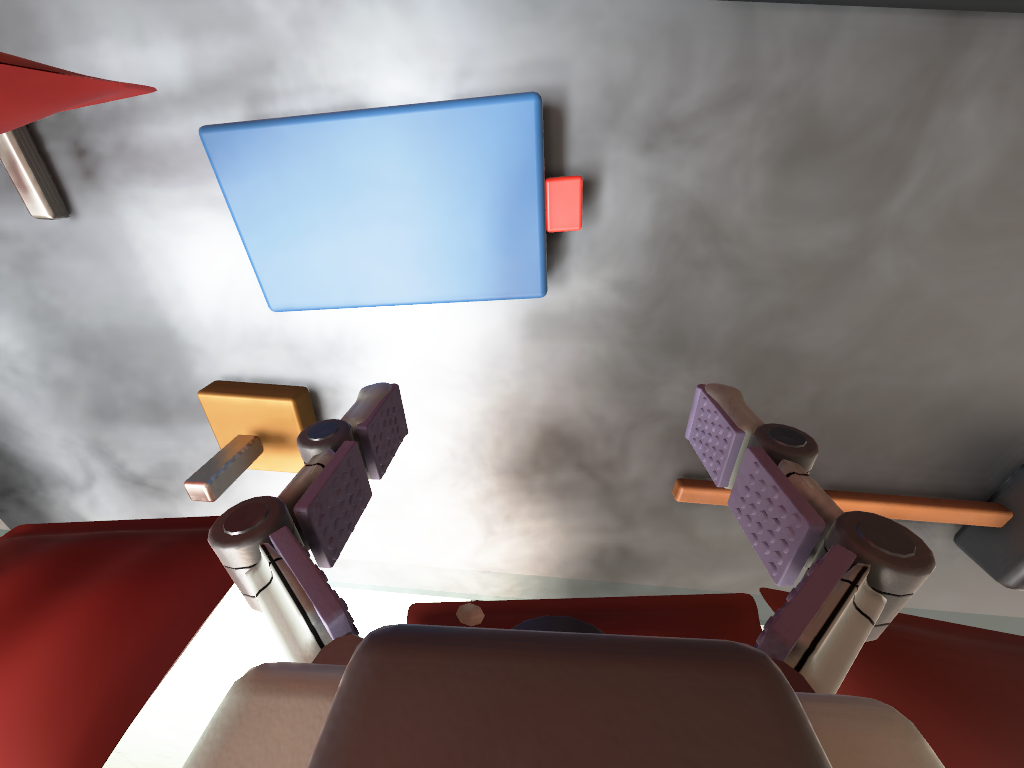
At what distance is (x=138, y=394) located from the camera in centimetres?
28.5

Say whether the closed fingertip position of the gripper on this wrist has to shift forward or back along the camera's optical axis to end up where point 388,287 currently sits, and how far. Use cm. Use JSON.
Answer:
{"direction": "forward", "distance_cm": 6.3}

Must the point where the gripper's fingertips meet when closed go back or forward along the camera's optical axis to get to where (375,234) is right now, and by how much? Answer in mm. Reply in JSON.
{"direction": "forward", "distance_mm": 49}

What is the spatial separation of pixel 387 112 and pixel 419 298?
83mm

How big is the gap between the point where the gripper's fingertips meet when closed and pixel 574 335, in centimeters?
11.2

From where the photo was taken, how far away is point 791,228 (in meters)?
0.202

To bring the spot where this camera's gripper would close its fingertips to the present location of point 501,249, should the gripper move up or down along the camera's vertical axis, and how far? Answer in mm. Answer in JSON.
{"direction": "up", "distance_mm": 77}

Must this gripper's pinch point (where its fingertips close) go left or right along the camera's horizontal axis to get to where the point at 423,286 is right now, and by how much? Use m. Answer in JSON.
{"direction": "left", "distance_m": 0.059}

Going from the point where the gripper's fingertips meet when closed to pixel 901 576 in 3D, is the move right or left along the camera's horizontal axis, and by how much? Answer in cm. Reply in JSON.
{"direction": "right", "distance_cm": 5.9}

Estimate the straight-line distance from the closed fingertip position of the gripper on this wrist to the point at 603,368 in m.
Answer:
0.123

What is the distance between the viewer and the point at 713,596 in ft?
0.920

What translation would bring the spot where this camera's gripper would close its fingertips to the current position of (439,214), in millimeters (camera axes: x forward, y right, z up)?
(43, -47, 92)

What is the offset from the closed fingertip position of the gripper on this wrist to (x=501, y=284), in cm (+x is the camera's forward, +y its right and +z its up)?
(5.8, -1.7, 6.2)

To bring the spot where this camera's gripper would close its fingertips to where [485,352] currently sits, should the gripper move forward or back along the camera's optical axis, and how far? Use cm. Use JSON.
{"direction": "forward", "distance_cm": 11.0}

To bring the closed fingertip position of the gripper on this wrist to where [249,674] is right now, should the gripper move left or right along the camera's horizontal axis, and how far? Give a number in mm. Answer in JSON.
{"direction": "left", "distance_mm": 43}

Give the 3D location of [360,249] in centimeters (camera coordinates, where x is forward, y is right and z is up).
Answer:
(19.3, -7.8, 7.0)

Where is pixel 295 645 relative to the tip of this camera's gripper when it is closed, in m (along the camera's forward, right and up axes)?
(-0.073, -0.050, -0.037)

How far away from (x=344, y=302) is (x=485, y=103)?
121 millimetres

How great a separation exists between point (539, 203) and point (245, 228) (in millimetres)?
150

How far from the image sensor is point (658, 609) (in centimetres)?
27.6
